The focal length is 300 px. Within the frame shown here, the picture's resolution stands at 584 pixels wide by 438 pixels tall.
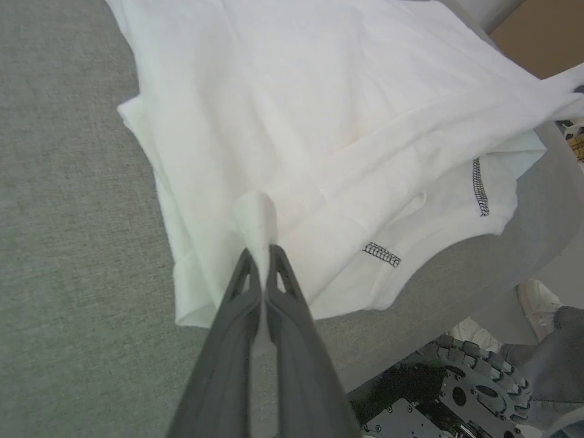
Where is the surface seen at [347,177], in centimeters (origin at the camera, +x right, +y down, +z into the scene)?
(2.8, -2.1, 15.4)

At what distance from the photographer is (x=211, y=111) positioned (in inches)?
5.27

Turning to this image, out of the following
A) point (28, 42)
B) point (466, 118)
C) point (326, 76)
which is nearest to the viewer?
point (28, 42)

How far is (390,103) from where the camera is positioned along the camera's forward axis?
19.8 centimetres

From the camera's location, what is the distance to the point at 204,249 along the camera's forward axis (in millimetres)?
114

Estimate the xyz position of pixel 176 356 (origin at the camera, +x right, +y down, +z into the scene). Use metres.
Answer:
(-0.049, 0.059, 0.126)

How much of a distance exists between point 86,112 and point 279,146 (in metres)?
0.092

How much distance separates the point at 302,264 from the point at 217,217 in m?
0.043

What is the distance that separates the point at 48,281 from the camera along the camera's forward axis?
0.108 metres

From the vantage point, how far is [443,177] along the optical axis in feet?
0.696

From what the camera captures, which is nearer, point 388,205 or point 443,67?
point 388,205

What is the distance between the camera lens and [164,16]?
14.1 cm

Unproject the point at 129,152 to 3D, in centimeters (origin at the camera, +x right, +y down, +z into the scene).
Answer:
(-7.6, -3.1, 13.4)

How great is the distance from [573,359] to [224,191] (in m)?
0.720

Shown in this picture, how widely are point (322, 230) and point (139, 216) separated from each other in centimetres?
8.3

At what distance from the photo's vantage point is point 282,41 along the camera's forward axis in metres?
0.176

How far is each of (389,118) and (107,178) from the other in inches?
6.43

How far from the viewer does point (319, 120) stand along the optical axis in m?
0.165

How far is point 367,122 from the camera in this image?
0.603 feet

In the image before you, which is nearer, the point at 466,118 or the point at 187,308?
the point at 187,308

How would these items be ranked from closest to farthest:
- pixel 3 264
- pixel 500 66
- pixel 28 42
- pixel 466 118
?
1. pixel 3 264
2. pixel 28 42
3. pixel 466 118
4. pixel 500 66

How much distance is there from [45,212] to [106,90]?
0.065m
